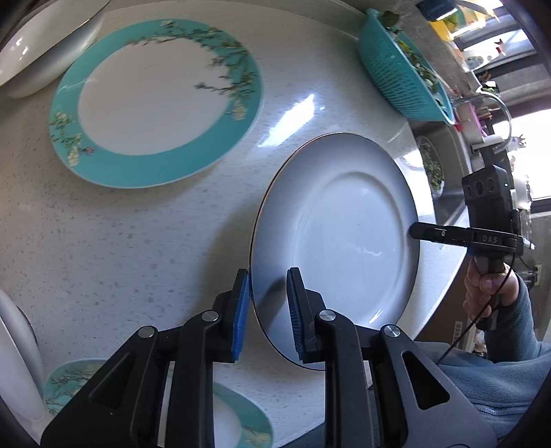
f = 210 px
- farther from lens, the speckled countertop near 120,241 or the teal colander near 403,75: the teal colander
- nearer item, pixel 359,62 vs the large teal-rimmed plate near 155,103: the large teal-rimmed plate near 155,103
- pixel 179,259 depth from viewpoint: 144 millimetres
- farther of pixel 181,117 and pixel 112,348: pixel 181,117
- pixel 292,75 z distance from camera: 211 millimetres
